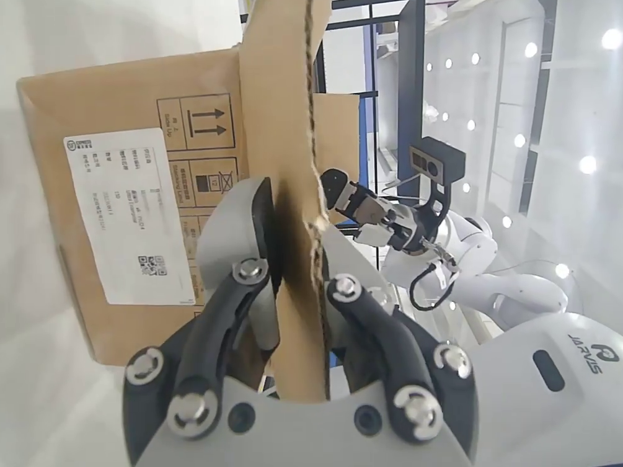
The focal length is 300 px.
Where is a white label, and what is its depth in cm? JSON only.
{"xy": [120, 170], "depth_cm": 18.3}
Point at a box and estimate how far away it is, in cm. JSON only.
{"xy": [139, 148], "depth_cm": 17.7}
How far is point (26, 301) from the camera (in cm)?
18.3
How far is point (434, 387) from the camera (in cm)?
6.6
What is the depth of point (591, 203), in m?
3.87
